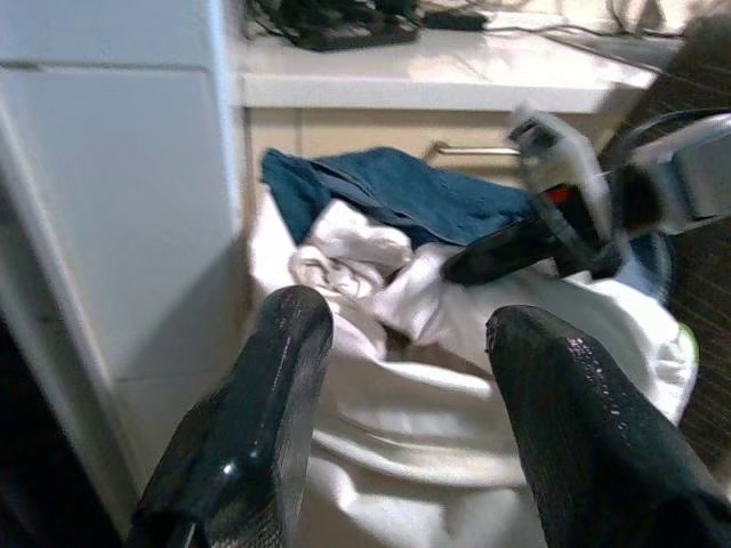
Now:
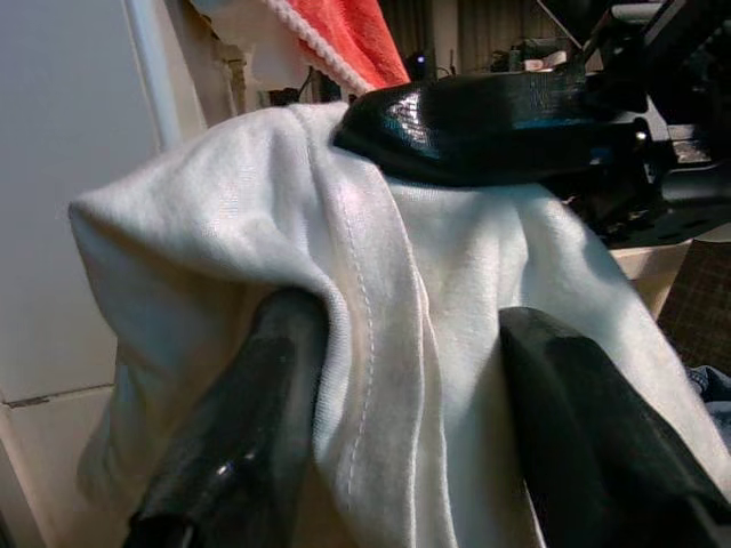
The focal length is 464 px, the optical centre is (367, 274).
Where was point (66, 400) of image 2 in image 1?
[56, 69]
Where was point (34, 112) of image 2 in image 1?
out of view
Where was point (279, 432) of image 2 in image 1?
on the gripper
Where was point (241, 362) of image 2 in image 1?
on the gripper
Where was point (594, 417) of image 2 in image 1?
on the gripper
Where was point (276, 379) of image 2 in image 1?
on the gripper
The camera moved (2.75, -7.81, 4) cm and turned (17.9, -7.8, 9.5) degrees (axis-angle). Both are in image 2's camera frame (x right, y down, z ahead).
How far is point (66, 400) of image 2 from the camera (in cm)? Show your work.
Same point in image 1: (56, 69)
Lens distortion: small
With the camera's turn undone = (56, 69) rotated by (-17.9, 7.8, -9.5) degrees = (142, 275)
Parallax in y = 275 - 400 = -125 px
Pixels from centre = 275 - 274 = 1 px
Depth = (focal length · move down - pixels from centre · move ahead) / parallax = (464 · (-7.81) - 1 · 4) / (-125) = (-3623.84 - 4) / (-125) = -3627.84 / (-125) = 29.0 cm
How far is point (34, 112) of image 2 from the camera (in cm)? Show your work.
Same point in image 1: out of view, so can't triangulate
Depth by eye ≈ 23.9 cm
